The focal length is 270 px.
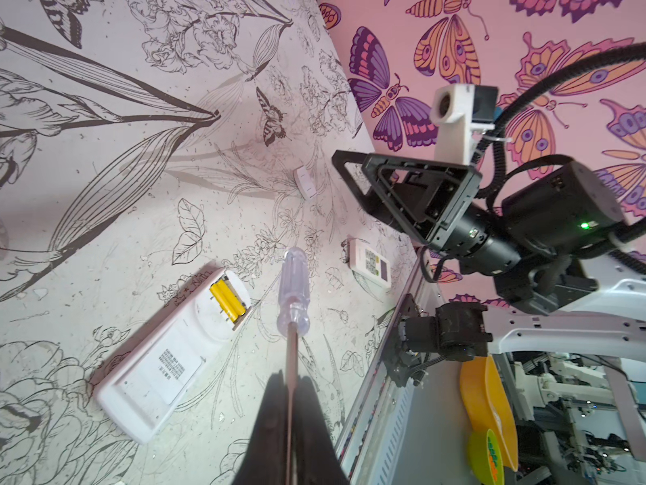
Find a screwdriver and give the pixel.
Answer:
(293, 289)

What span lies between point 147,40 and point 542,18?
2.243ft

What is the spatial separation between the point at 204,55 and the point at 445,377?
0.80m

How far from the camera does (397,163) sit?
0.23 metres

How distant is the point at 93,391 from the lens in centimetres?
18.0

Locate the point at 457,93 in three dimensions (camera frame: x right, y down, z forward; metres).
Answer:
(0.119, -0.127, 0.261)

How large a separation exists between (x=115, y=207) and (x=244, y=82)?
0.26 meters

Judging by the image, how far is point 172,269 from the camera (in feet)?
0.80

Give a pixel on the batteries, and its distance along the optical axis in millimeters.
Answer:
[227,299], 269 millimeters

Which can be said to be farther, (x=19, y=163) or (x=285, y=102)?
(x=285, y=102)

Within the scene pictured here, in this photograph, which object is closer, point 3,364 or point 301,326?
point 301,326

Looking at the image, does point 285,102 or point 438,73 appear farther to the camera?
point 438,73

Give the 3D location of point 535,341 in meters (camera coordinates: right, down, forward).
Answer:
(0.310, 0.136, 0.452)

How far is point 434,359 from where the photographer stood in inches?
21.86

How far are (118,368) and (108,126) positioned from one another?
19.5cm

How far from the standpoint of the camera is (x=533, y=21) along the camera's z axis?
56.2 cm

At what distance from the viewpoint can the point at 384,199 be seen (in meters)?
0.23

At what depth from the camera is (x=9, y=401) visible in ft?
0.48

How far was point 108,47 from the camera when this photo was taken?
0.24 metres
